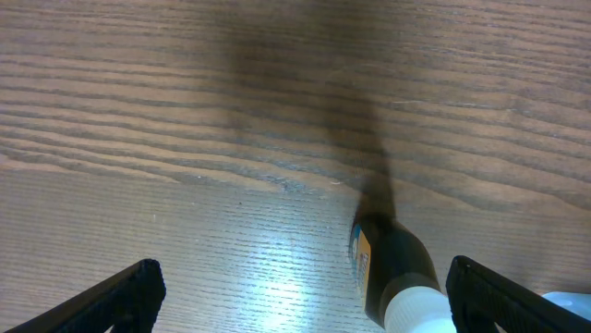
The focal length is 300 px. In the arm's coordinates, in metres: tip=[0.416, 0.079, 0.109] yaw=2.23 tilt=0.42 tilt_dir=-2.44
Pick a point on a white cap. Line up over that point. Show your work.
White cap: at (417, 311)
Going straight down, the gripper lands at: (299, 207)
Gap right in the image ≈ 0.043 m
Gap up in the image ≈ -0.017 m
Image right, in the arm's axes = (cos(yaw), sin(yaw)) = (cos(2.23), sin(2.23)) = (-0.612, 0.790)
Image up, in the arm's axes = (-sin(yaw), cos(yaw)) = (-0.790, -0.612)
Move = gap right · image right + gap up · image up = 0.043 · (-0.612, 0.790) + (-0.017) · (-0.790, -0.612) = (-0.013, 0.044) m
New position = tip + move = (0.416, 0.079) + (-0.013, 0.044) = (0.403, 0.123) m
Length of the move = √((-0.013)² + 0.044²) = 0.046 m
Lined up before the move (within 0.02 m)? 0.046 ≥ 0.02, so no
